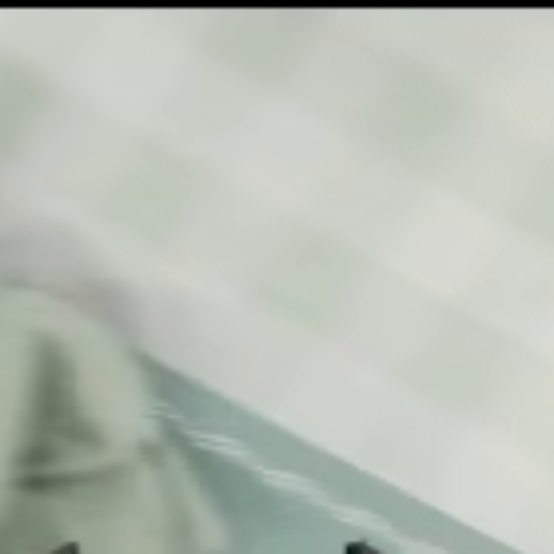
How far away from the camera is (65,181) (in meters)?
0.389

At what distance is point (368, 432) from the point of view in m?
0.390

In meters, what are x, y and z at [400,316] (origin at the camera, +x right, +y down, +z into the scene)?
(0.052, 0.017, 0.392)

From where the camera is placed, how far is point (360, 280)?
1.286 ft

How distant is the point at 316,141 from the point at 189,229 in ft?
0.211

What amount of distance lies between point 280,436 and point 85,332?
0.095 metres

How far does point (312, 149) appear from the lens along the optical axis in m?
0.393

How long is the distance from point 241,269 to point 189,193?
39mm

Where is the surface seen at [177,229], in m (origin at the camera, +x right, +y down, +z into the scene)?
(-0.042, -0.020, 0.390)

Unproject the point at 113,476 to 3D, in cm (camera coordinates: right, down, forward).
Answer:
(-6.8, 8.2, 36.9)

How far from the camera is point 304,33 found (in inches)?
15.55

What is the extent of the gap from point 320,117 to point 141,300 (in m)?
0.107

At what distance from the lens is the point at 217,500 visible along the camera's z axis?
1.262 feet

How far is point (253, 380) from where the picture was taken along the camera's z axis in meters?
0.388

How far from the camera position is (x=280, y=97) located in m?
0.394

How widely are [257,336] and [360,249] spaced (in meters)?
0.057

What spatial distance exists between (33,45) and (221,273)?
0.123 metres

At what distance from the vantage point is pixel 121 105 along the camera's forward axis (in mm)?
391
